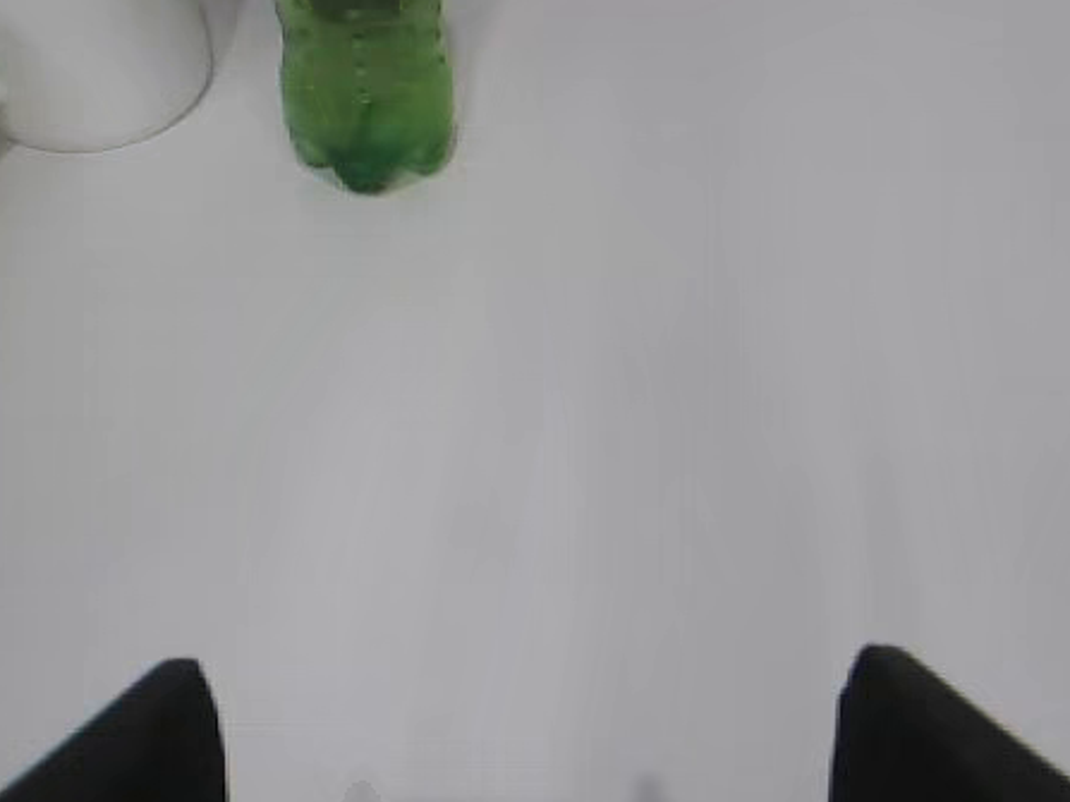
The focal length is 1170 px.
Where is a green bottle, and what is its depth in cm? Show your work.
Position in the image: (365, 49)
Endpoints: (284, 86), (451, 70)
Size in pixels = sqrt((451 - 284)^2 + (86 - 70)^2) = 168 px
Actual size: about 5.4 cm
Depth = focal length * actual size / size in pixels = 1170 * 5.4 / 168 = 37.6 cm
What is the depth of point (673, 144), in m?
0.41
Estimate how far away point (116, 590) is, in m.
0.30
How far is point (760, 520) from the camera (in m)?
0.32
